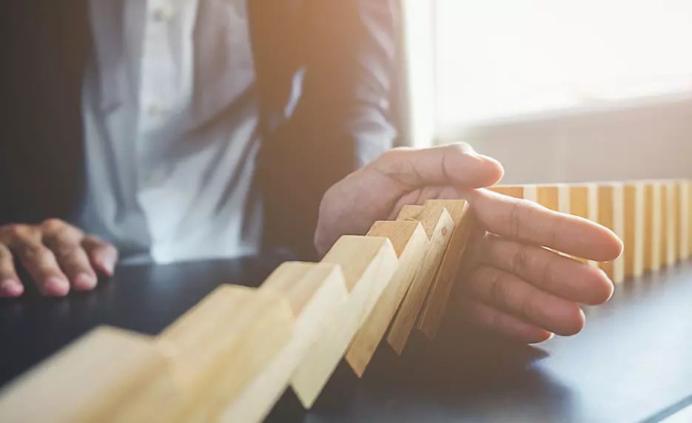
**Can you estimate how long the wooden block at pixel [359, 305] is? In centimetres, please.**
7.2 cm

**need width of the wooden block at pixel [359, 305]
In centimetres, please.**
2.8 cm

